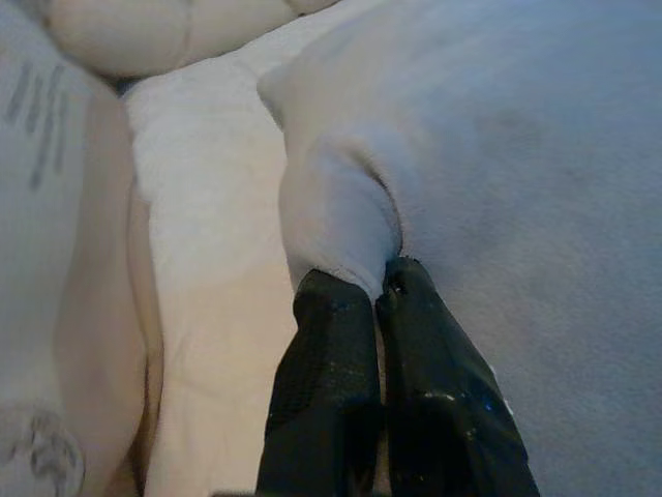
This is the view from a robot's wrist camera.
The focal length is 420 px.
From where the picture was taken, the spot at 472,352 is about 67 mm away.
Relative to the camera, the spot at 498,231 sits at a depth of 107 mm.
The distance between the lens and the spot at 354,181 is 99 mm.
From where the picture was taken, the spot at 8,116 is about 430 mm away.
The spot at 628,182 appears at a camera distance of 109 mm.
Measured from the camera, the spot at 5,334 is 260 mm away.
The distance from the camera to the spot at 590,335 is 91 mm.
